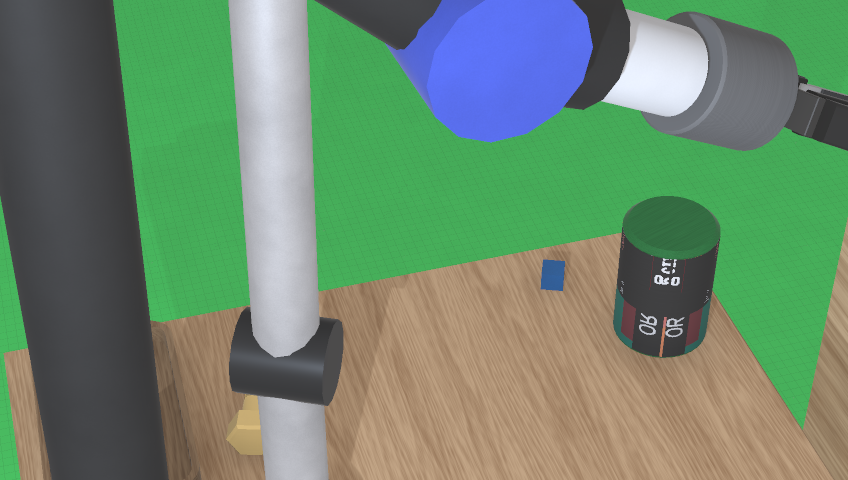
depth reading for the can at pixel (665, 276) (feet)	4
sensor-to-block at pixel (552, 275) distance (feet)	4
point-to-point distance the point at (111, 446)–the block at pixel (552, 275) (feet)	2
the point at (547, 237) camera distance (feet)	8
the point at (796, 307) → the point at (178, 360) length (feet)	4
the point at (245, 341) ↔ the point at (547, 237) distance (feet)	5
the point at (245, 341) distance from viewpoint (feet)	3
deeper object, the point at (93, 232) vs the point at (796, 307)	point at (796, 307)
